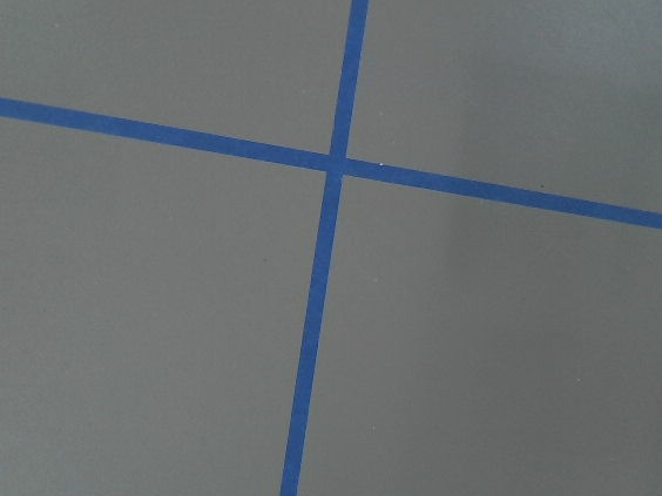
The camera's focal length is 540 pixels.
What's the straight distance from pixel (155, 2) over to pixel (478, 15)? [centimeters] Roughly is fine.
Roughly 19 centimeters.

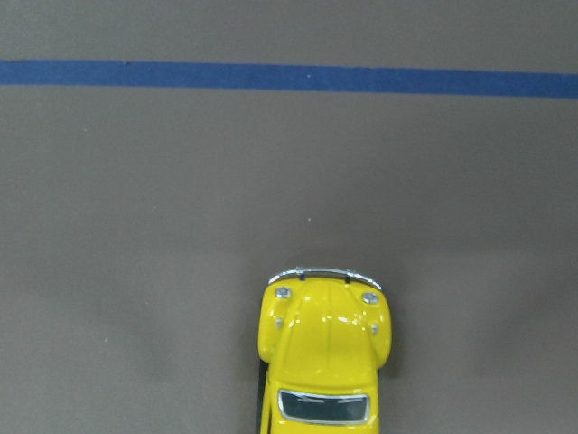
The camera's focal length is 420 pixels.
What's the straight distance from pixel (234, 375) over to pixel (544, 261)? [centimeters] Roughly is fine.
Roughly 14 centimeters.

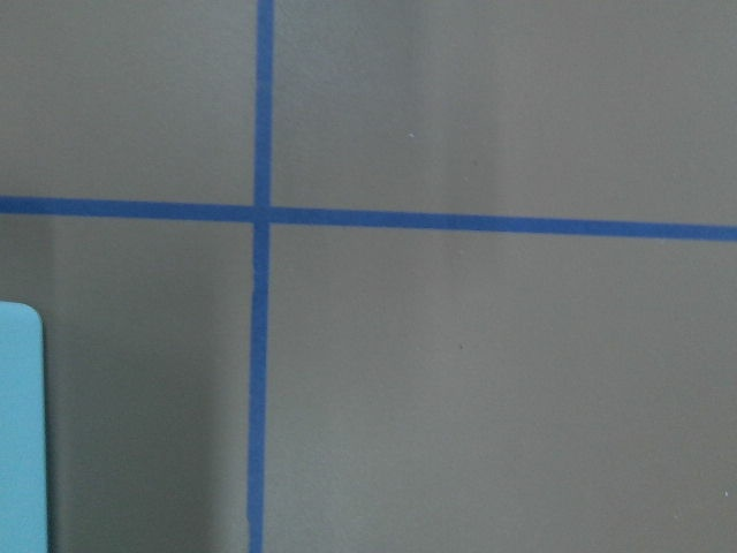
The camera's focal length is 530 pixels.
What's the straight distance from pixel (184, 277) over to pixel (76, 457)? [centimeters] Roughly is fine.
Roughly 13 centimeters.

